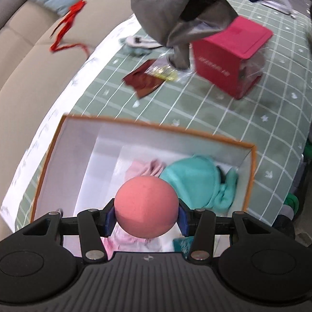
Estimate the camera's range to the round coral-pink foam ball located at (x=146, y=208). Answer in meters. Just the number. 0.118
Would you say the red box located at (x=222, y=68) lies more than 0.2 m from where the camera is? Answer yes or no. yes
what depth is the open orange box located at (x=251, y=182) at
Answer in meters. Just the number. 0.176
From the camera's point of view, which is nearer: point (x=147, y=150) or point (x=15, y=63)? point (x=147, y=150)
